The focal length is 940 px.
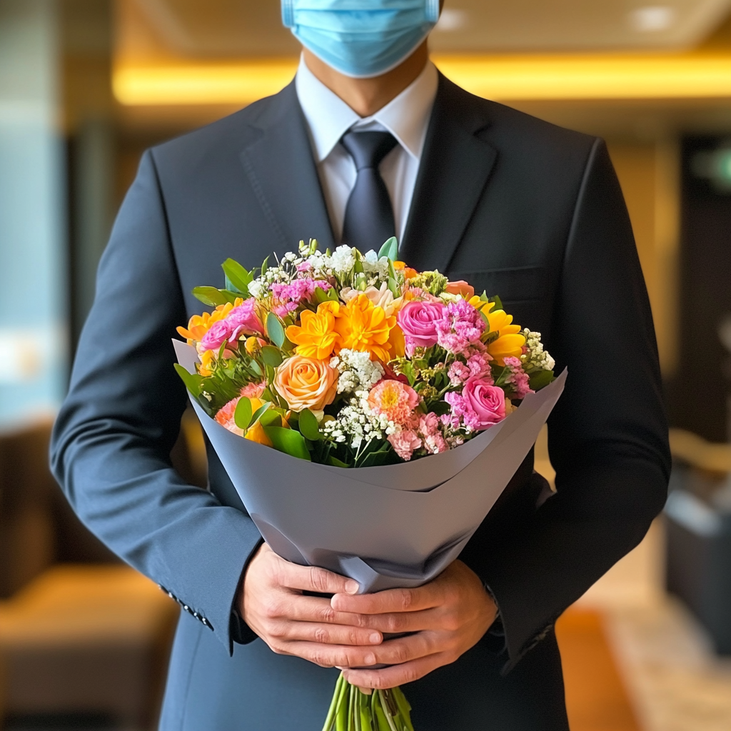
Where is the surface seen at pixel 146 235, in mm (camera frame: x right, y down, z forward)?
(-280, -166, 1198)

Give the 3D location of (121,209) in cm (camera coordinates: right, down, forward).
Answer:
(-33, -21, 128)

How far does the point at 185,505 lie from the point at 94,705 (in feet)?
9.44

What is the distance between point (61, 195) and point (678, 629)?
4.13 meters

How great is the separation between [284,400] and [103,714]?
3244 mm

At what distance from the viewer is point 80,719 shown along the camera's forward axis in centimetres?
368

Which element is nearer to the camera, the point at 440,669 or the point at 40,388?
the point at 440,669

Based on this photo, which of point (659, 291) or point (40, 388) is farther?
point (659, 291)

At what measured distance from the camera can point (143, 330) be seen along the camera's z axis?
117cm

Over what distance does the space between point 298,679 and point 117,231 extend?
2.01ft

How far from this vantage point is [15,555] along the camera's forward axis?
12.6 feet

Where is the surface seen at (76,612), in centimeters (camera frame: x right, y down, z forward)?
(-115, 99, 374)

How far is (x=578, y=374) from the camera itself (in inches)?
45.8

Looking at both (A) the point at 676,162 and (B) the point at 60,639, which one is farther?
(A) the point at 676,162

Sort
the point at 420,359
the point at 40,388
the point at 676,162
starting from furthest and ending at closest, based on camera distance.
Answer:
1. the point at 676,162
2. the point at 40,388
3. the point at 420,359

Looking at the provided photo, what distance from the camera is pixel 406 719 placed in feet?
3.32

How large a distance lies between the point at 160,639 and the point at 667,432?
3.01 meters

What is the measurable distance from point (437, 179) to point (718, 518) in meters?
3.86

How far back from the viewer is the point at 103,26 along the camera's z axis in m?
5.07

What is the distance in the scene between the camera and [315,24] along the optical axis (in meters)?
1.18

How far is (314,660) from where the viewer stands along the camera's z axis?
3.07 ft

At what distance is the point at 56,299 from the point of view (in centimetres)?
481

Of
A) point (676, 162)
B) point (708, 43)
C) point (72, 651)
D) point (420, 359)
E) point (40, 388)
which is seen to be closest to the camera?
point (420, 359)
